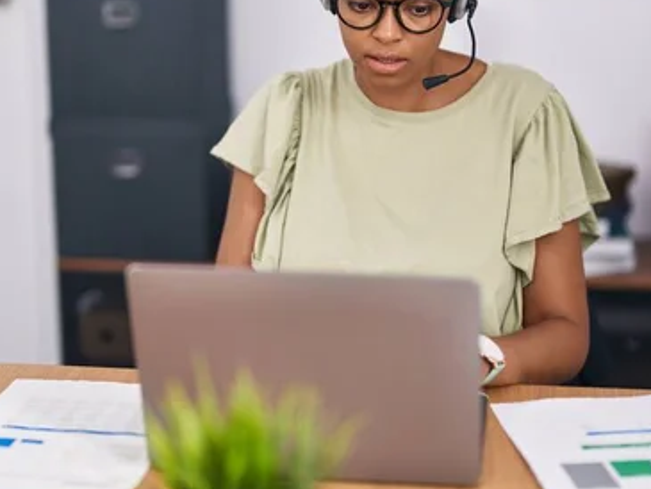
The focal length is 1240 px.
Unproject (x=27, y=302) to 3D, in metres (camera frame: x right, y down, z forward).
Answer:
(-0.76, 0.15, 3.17)

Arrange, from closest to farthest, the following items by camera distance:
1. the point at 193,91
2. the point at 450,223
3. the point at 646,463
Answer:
the point at 646,463, the point at 450,223, the point at 193,91

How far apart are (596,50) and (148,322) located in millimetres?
2062

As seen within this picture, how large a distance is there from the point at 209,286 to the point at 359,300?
5.0 inches

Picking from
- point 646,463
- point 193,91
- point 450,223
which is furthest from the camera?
point 193,91

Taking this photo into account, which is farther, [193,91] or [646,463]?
[193,91]

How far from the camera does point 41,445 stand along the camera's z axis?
1.23 m

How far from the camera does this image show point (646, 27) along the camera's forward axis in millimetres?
2878

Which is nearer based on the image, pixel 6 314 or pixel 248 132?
pixel 248 132

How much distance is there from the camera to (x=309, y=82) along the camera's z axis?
1755 millimetres

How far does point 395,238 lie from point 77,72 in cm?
134

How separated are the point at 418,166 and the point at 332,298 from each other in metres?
0.67

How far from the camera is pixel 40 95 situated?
3021 millimetres

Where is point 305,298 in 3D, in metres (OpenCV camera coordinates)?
(-0.02, 0.04, 1.03)

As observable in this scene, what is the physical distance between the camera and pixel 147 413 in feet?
3.67

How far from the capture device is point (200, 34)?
2.72 m

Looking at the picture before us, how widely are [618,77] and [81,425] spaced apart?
1.96m

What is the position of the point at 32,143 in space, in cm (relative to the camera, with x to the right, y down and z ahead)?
(-73, -25, 306)

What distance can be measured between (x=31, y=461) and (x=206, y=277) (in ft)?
0.99

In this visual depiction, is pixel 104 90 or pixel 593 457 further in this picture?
pixel 104 90

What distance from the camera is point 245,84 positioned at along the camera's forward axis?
302 centimetres

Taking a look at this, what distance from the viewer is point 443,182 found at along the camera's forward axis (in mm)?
1665

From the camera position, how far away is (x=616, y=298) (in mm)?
2654
